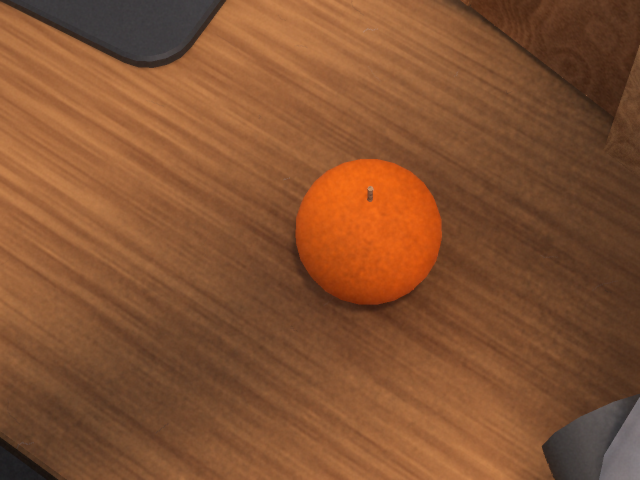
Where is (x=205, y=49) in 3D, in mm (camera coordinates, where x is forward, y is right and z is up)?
(723, -61, 101)

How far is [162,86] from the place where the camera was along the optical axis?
0.713 metres

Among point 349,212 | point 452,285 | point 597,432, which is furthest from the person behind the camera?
point 452,285

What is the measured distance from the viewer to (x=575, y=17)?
65.8 cm

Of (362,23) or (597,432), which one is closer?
(597,432)

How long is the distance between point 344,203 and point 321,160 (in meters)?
0.085

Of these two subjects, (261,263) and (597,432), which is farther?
(261,263)

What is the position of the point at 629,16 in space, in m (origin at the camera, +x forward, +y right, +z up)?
(0.626, 0.142, 0.103)

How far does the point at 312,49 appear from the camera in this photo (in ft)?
2.370

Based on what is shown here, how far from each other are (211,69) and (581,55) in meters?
0.191

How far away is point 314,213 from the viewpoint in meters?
0.617

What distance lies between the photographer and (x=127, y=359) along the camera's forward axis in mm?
644

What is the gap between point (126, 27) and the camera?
28.26 inches

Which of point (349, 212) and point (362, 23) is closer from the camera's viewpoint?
point (349, 212)

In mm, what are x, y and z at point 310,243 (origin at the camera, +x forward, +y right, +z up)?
(618, -4, -2)

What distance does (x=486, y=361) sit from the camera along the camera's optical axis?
64.2 cm

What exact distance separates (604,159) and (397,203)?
138mm

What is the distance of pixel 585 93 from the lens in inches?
27.44

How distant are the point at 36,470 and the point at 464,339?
0.695 feet

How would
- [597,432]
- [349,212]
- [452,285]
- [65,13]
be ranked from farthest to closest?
[65,13] → [452,285] → [349,212] → [597,432]

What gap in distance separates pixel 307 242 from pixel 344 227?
22mm

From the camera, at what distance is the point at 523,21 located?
0.695 m

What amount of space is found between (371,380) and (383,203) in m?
0.087
